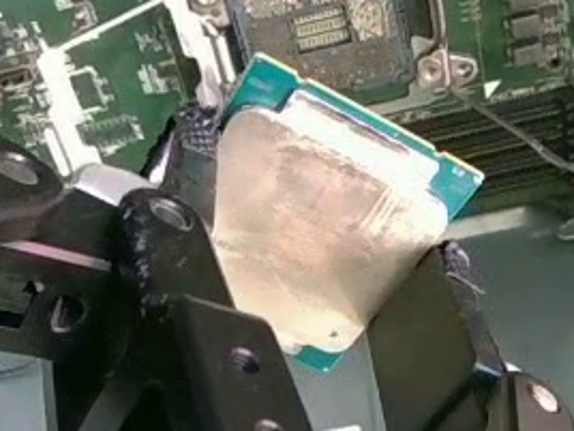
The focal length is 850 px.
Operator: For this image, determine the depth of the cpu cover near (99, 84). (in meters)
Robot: Approximately 0.315 m.
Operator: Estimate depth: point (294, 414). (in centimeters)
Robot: Somewhere near 8.3 cm.
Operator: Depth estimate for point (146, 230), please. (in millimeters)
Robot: 107 mm.
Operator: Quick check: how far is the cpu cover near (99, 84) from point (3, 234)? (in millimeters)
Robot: About 228 mm.
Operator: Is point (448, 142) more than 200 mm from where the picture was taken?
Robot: yes
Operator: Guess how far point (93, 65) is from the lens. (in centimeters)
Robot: Looks like 31.1 cm.
